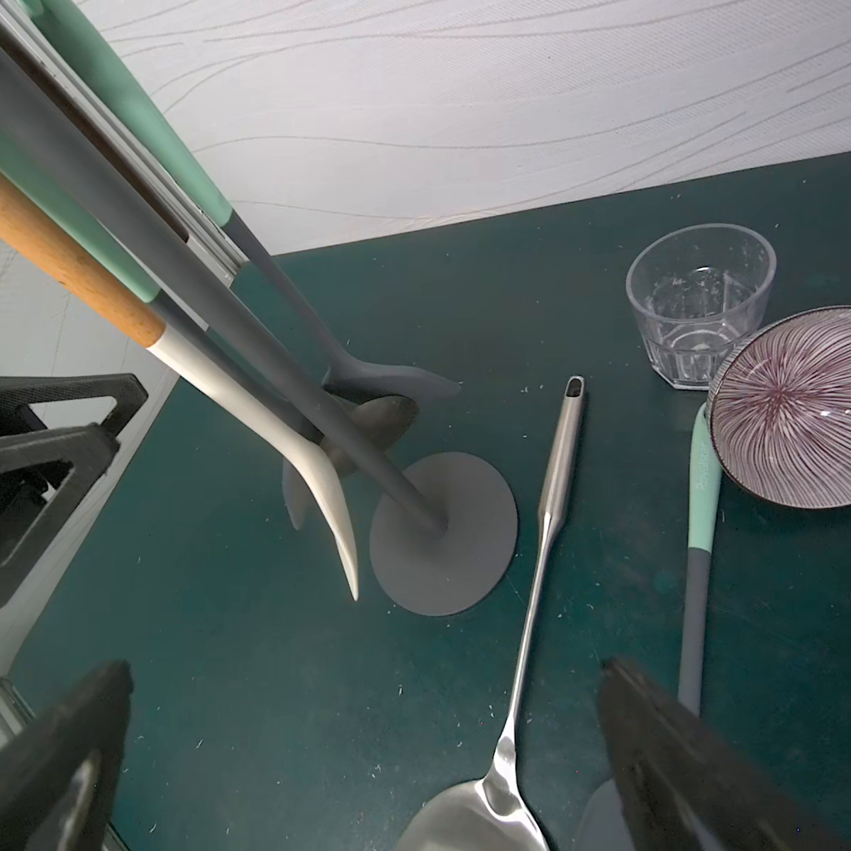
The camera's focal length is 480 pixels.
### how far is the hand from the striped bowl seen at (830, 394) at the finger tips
337mm.

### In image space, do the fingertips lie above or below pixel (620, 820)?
Above.

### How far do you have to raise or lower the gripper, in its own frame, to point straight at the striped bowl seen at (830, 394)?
27mm down.

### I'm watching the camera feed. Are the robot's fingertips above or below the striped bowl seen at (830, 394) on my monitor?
Below.

